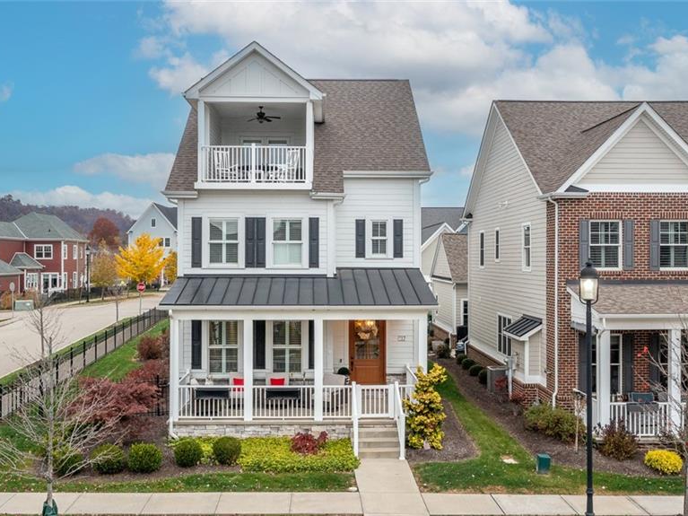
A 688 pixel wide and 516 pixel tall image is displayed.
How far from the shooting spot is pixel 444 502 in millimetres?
10736

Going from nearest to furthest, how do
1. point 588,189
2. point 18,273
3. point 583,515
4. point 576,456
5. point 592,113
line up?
point 583,515 → point 576,456 → point 588,189 → point 592,113 → point 18,273

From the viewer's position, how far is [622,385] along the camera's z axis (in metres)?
15.8

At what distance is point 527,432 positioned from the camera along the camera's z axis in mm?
14914

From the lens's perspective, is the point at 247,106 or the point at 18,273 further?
the point at 18,273

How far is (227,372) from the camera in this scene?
53.1 feet

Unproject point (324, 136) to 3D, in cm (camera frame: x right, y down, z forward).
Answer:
(-67, -410, 1881)

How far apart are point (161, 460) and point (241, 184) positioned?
7792mm

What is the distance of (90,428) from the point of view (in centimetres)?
1103

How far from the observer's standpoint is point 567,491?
11433mm

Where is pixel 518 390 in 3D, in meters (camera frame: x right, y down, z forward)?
(5.57, 4.25, 17.87)

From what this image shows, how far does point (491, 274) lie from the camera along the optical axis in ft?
71.5

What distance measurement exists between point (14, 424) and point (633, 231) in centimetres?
1658

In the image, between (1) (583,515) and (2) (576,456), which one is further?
(2) (576,456)

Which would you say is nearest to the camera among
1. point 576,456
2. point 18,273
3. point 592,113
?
point 576,456

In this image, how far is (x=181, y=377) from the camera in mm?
15461

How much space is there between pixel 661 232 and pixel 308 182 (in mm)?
10223

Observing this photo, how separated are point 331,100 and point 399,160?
188 inches

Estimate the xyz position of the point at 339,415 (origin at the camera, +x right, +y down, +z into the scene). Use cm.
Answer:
(-12, 408, 1438)

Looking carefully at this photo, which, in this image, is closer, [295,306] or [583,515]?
[583,515]

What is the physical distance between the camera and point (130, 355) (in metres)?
25.0

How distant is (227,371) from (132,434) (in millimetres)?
3581

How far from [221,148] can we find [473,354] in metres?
14.1
